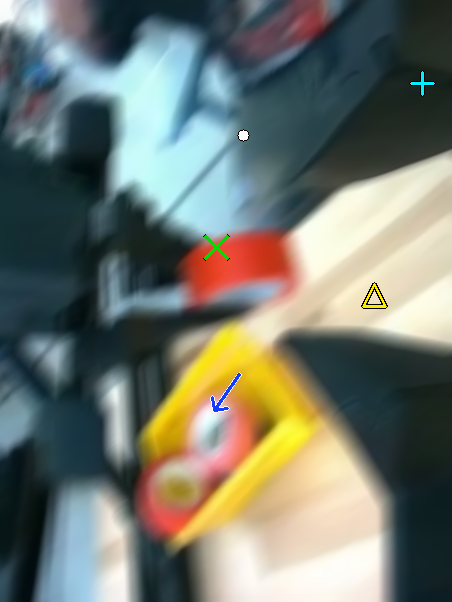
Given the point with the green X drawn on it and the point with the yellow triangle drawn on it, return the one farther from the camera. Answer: the point with the yellow triangle drawn on it
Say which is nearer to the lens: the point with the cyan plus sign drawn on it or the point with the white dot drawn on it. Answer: the point with the cyan plus sign drawn on it
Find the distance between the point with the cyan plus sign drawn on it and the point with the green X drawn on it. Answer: approximately 6 inches
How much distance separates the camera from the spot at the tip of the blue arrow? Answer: approximately 13 inches
